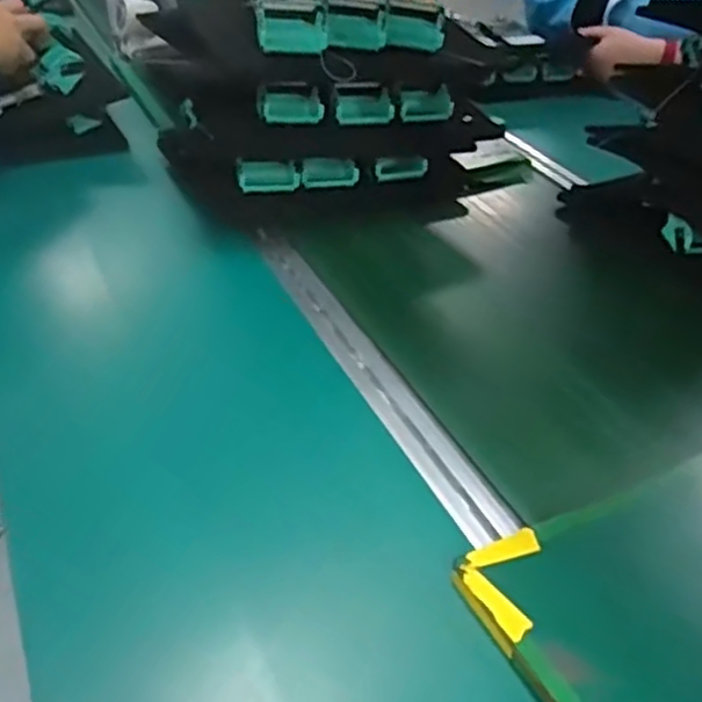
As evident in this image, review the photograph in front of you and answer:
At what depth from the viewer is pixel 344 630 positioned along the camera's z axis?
0.71 metres

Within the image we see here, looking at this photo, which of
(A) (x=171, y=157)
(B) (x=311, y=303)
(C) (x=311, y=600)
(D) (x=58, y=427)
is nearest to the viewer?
(D) (x=58, y=427)

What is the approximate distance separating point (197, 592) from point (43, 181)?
24.20 inches

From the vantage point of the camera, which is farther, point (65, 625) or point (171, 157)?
point (171, 157)

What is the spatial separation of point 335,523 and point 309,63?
536mm

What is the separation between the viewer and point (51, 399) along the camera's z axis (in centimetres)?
66.2

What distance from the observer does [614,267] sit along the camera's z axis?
0.91 meters

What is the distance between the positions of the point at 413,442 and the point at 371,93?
0.48 metres

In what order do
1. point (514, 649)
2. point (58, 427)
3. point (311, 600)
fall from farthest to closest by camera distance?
point (311, 600), point (58, 427), point (514, 649)

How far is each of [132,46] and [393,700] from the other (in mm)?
1180

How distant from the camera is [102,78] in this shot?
107.1 centimetres

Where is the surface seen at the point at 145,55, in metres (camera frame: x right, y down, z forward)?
(-0.369, -0.532, 1.359)

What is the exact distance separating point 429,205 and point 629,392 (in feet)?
1.26

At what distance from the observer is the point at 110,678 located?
670 mm

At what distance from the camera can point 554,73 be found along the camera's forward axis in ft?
4.75

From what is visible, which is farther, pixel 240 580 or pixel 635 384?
pixel 635 384

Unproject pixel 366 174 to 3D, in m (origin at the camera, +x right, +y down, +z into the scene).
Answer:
(0.019, -0.220, 0.941)

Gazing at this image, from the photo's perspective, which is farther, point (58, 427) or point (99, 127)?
point (99, 127)

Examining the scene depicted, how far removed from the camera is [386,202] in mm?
997

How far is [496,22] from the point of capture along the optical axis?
1.41 metres

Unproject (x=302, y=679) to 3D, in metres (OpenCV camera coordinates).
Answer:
(-0.044, 0.300, 0.697)

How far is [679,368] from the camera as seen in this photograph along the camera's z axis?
31.11 inches
